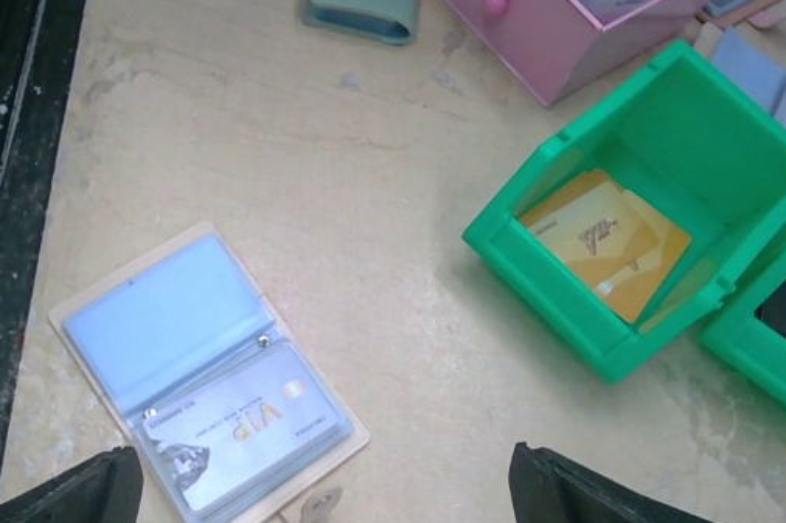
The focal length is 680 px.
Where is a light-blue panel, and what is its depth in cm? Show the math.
Pixel: (162, 315)
Opposite edges: (93, 369), (244, 274)
Size in the image = sqrt((244 - 93)^2 + (369 - 274)^2) = 178 px
Real size: about 9.5 cm
Depth = focal length * real size / size in the image = 680 * 9.5 / 178 = 36.3 cm
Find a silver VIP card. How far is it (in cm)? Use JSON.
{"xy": [247, 429], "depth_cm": 34.3}
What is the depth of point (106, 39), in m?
0.45
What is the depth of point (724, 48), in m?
0.52
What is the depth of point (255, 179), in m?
0.42
